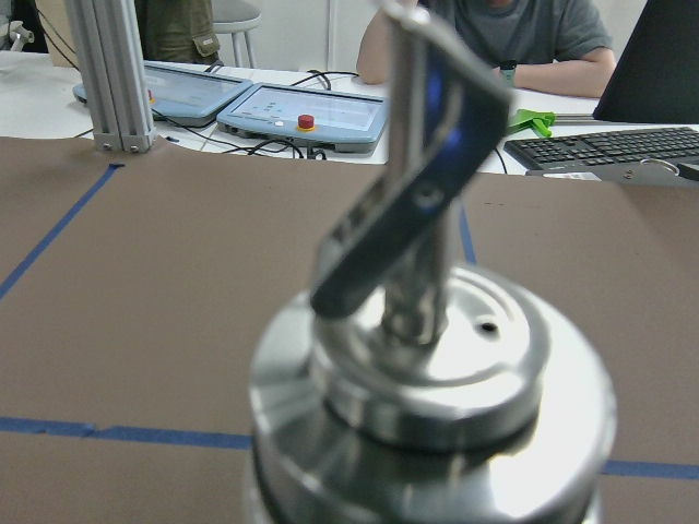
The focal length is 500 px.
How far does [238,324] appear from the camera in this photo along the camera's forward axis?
39.7 cm

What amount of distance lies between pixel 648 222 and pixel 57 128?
943 mm

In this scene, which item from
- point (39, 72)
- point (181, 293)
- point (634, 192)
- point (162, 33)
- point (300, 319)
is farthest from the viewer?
point (162, 33)

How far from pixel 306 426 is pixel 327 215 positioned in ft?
1.376

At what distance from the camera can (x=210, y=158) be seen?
620 mm

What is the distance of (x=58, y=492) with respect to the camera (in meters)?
0.282

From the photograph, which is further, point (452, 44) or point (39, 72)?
point (39, 72)

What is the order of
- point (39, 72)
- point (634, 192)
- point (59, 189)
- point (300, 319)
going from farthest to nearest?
point (39, 72) → point (634, 192) → point (59, 189) → point (300, 319)

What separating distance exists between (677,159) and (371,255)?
98.4 cm

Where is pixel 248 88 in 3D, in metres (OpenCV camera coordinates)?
(-0.210, -0.352, 1.037)

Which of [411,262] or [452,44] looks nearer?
[452,44]

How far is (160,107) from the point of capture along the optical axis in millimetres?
930

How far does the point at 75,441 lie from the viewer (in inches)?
12.15

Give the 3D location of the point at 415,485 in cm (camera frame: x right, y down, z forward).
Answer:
(1.4, 5.0, 11.2)

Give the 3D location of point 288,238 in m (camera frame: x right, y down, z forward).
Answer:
(-0.061, -0.022, 0.497)

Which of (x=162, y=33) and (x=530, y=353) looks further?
(x=162, y=33)

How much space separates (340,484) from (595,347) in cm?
34.9

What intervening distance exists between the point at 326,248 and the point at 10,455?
0.939ft

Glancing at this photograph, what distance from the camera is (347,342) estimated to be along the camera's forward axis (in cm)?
12.9

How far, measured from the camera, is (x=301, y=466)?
11.8 centimetres

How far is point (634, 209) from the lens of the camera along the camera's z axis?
0.583m

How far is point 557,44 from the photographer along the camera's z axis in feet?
4.034

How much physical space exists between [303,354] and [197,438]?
8.25 inches
